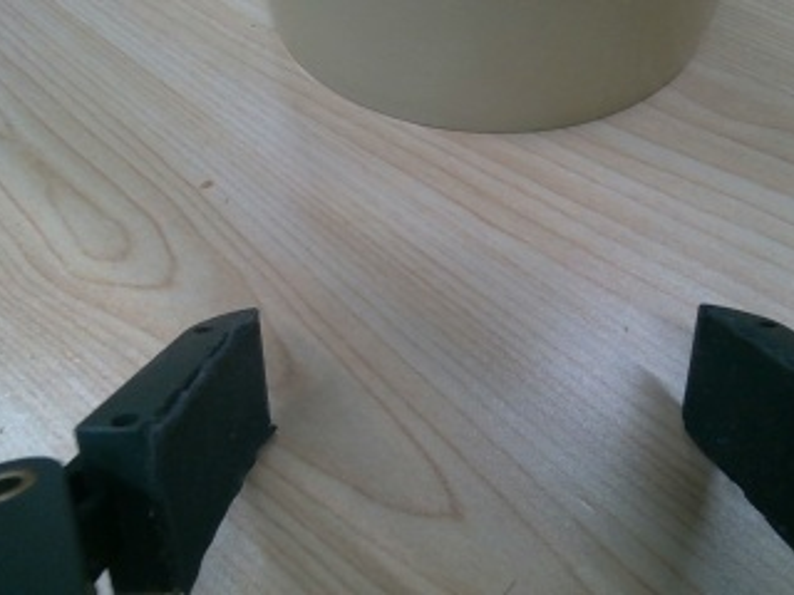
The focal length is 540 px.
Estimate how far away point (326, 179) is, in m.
0.13
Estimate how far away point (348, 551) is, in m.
0.09
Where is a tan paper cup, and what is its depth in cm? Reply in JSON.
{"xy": [462, 65], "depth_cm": 12.2}
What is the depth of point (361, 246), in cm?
12.1
